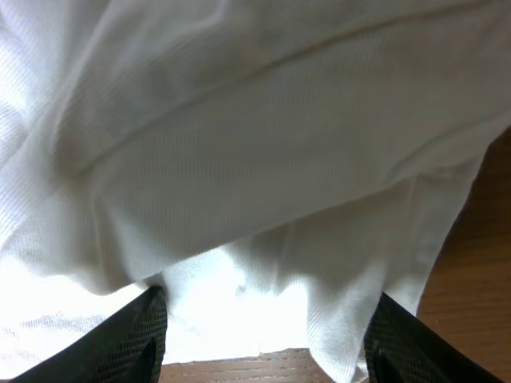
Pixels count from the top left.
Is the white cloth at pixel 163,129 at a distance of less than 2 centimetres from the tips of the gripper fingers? no
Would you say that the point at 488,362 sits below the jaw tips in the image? yes
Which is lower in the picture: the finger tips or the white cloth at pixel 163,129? the finger tips
